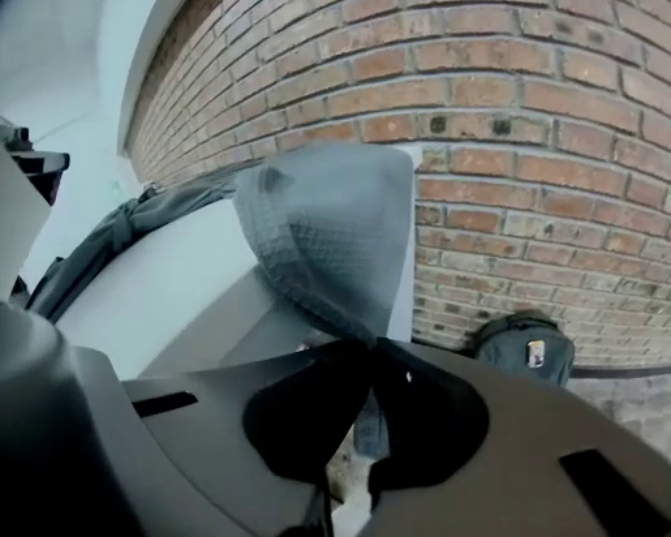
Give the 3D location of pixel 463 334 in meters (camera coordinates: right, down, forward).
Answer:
(0.404, 0.226, 0.548)

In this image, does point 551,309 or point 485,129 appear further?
point 551,309

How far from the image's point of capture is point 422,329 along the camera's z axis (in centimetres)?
63.5

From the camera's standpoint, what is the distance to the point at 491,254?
0.343 metres

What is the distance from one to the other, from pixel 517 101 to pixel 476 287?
1.354 feet

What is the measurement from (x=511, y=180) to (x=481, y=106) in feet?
0.458

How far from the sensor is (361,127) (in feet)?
1.077

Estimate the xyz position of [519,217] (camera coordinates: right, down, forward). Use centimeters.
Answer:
(34.0, -9.0, 26.3)

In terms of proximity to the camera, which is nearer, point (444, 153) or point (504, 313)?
point (444, 153)

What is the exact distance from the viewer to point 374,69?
0.242 meters

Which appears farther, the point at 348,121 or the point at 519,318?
the point at 519,318

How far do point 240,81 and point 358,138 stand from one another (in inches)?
15.91

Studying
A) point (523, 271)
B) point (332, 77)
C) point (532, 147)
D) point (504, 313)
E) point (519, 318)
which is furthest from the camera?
point (504, 313)

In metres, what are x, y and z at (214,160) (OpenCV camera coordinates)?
(-0.493, -0.402, 0.671)

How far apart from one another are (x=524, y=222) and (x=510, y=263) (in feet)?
0.347

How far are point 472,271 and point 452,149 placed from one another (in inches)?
11.17

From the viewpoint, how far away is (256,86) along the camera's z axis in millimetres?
381

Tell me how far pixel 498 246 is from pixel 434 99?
12.48 inches

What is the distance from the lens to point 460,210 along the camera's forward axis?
32.6 centimetres

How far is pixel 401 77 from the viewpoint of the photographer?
0.755ft

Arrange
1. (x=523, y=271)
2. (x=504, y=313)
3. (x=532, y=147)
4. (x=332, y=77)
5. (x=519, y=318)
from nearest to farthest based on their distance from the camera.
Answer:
(x=532, y=147) < (x=332, y=77) < (x=523, y=271) < (x=519, y=318) < (x=504, y=313)

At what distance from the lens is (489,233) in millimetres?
320

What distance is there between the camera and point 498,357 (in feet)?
1.289
